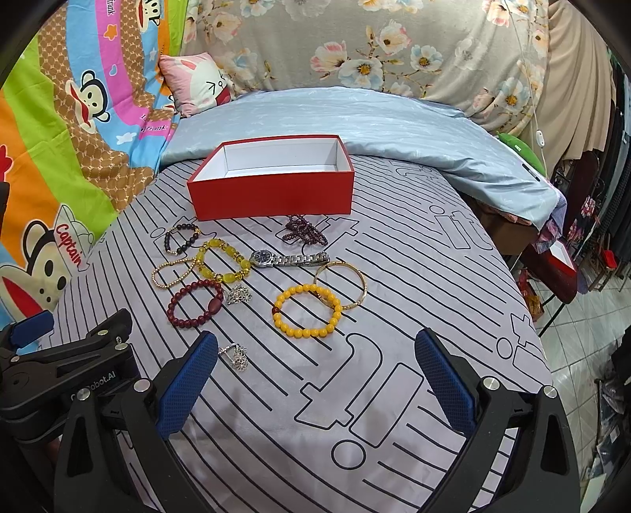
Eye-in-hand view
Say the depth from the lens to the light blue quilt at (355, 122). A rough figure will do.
61 cm.

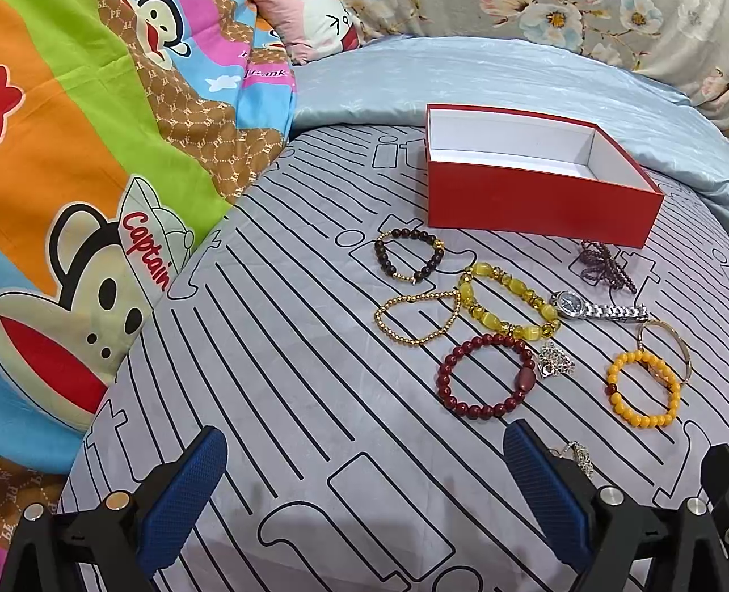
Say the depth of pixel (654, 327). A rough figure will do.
21 cm.

